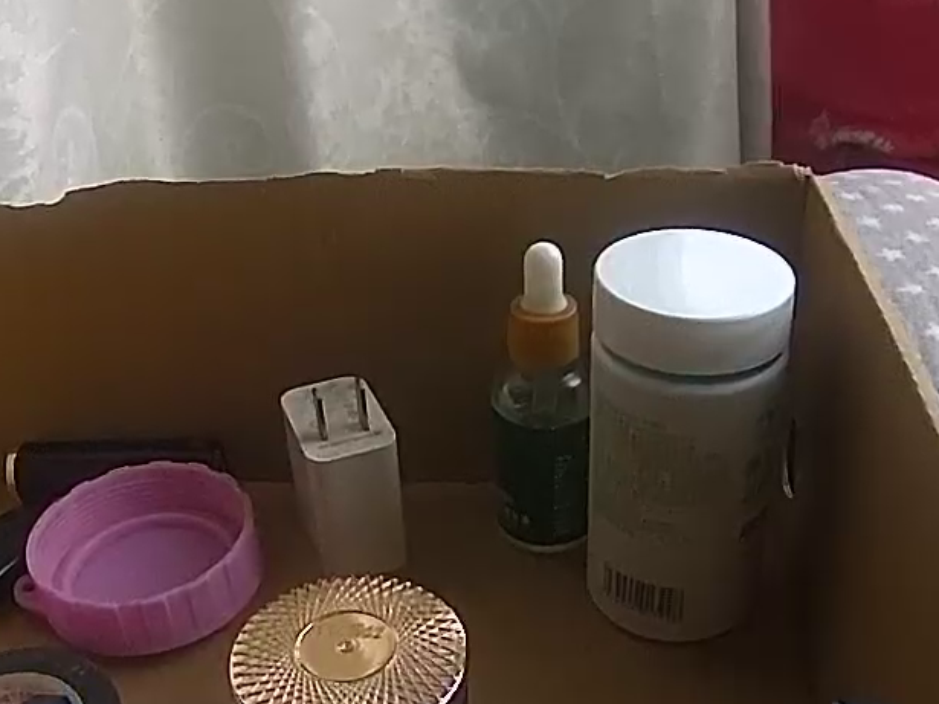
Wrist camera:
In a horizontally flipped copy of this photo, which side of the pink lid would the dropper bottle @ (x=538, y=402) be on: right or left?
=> Left
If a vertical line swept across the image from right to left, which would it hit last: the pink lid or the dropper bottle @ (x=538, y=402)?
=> The pink lid
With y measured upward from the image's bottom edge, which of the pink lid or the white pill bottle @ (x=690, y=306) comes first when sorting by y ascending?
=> The pink lid
